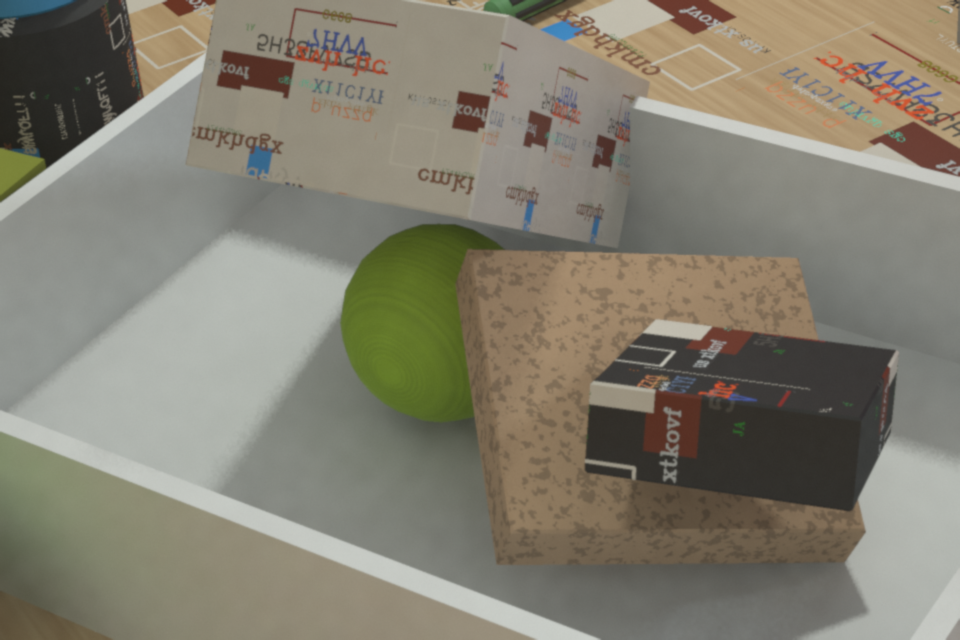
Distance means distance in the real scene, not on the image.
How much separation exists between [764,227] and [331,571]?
0.254m

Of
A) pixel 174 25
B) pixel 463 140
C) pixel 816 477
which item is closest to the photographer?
pixel 816 477

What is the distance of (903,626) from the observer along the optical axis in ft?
2.381

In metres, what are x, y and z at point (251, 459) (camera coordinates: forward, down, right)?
(0.817, 0.049, -0.080)

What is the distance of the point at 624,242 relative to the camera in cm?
88.9

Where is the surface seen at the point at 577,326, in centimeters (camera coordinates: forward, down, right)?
(75.6, 0.2, 3.1)

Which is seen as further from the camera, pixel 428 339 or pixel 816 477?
pixel 428 339

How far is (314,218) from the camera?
3.081 feet

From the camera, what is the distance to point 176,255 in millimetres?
914

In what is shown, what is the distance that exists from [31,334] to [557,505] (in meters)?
0.237

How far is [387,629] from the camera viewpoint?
66.6 cm

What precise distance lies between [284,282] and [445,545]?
171mm

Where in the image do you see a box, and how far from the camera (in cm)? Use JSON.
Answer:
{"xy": [542, 407], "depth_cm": 73.5}

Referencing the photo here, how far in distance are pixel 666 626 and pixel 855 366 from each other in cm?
10.5

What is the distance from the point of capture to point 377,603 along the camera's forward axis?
0.662 m

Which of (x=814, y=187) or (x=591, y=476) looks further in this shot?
(x=814, y=187)

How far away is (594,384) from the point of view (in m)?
0.664

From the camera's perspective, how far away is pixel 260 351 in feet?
2.850
